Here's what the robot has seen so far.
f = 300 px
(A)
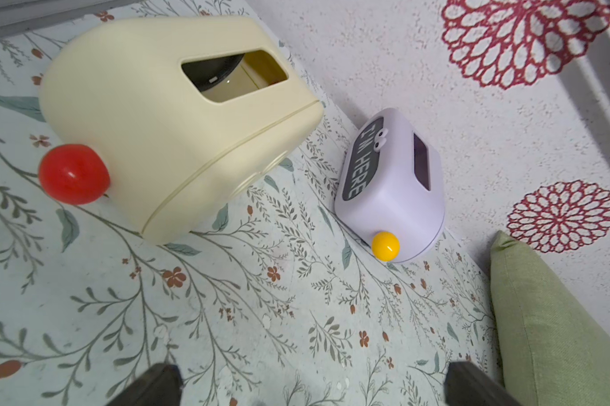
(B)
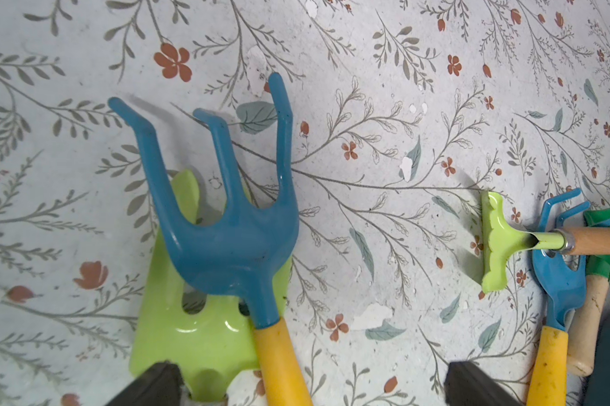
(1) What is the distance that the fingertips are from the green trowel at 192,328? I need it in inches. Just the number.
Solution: 2.7
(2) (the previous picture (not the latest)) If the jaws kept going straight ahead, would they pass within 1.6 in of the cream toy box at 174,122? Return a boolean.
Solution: false
